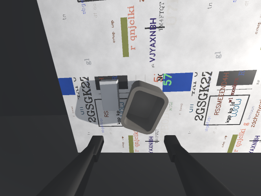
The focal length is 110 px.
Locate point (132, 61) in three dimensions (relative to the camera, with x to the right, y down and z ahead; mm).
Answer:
(5, -78, 234)

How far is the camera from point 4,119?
118.0cm

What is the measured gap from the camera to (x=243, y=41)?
21.2cm

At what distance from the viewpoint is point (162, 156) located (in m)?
1.251

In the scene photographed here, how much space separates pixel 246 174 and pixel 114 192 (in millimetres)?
1634

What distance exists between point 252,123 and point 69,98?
1.475ft

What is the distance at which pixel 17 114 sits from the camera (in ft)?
3.776

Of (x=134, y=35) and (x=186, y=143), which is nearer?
(x=134, y=35)

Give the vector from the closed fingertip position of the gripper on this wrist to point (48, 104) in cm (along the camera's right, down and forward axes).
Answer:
(-81.3, 2.4, 99.0)

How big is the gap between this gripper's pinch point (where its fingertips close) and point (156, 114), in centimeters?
13.1

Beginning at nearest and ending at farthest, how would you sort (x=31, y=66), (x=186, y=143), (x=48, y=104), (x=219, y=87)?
(x=219, y=87)
(x=186, y=143)
(x=31, y=66)
(x=48, y=104)

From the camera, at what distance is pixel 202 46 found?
0.219m

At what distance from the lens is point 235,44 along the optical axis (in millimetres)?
215

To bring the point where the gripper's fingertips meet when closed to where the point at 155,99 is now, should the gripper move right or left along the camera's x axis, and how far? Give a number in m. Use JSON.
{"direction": "right", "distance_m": 0.054}

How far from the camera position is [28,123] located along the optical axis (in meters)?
1.185

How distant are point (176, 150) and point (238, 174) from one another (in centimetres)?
191.5

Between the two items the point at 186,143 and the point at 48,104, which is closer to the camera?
the point at 186,143

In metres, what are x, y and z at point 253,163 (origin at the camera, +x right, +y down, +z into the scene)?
(1.355, 0.717, 1.224)

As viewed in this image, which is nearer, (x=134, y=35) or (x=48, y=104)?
(x=134, y=35)

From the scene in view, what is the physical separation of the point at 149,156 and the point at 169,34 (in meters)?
1.324

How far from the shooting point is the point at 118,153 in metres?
1.268

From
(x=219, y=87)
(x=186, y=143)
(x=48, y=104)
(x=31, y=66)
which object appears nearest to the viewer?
(x=219, y=87)

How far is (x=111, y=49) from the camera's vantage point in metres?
0.229

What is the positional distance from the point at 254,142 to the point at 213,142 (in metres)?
0.101

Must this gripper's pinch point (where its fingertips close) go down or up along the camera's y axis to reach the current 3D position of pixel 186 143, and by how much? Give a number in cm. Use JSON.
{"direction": "down", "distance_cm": 8.3}

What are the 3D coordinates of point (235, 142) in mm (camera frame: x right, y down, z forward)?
(276, 117, 292)

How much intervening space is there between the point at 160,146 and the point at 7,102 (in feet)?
5.059
